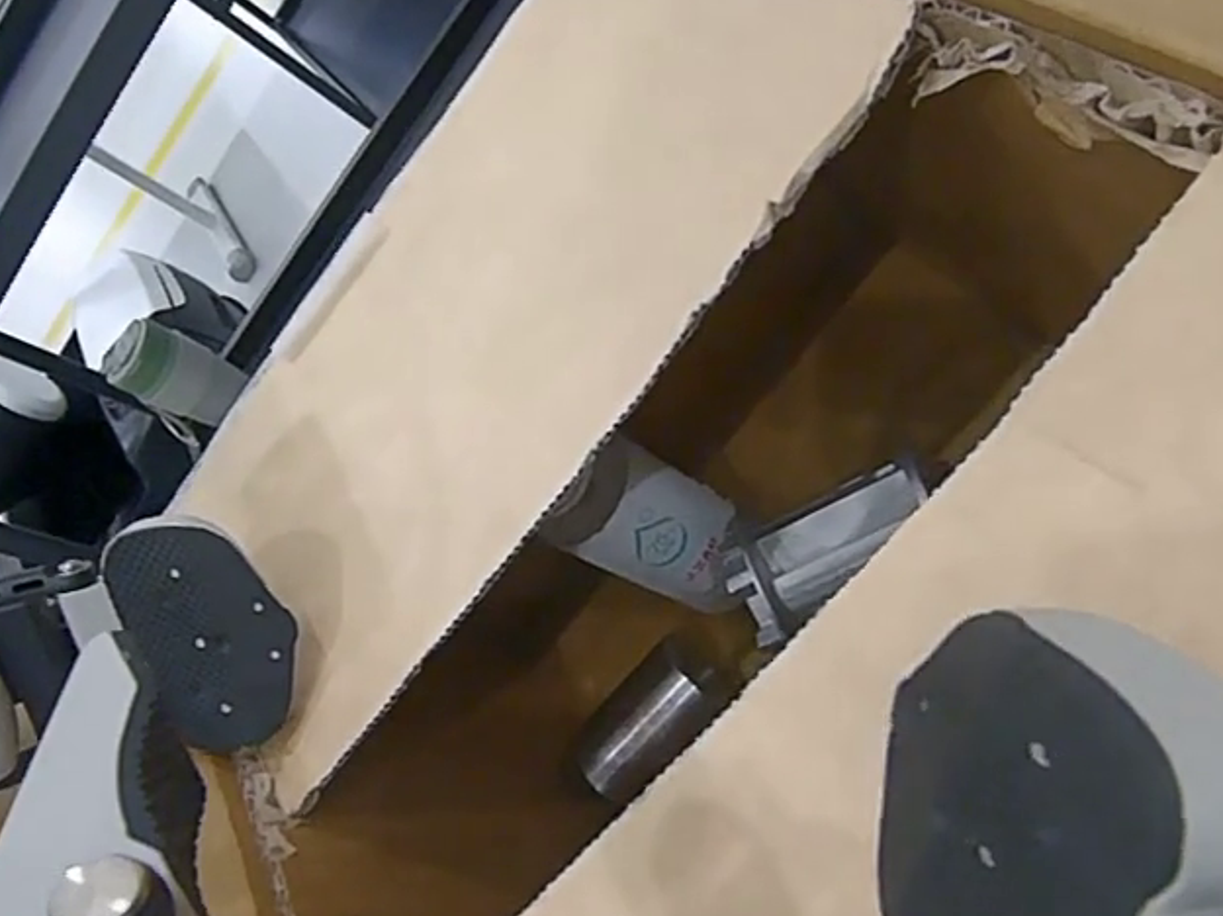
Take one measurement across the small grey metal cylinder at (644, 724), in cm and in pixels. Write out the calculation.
Actual size ~ 5.8 cm
Opposite edges: (587, 787), (707, 658)
Size in the image = sqrt((707 - 587)**2 + (787 - 658)**2) = 176 px
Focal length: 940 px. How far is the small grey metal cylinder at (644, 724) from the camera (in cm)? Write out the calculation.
Depth = focal length * actual size / size in the image = 940 * 5.8 / 176 = 31.0 cm
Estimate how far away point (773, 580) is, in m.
0.271
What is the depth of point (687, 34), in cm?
20.1
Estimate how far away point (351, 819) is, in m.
0.237
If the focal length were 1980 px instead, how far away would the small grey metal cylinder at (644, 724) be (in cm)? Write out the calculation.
Depth = focal length * actual size / size in the image = 1980 * 5.8 / 176 = 65.2 cm
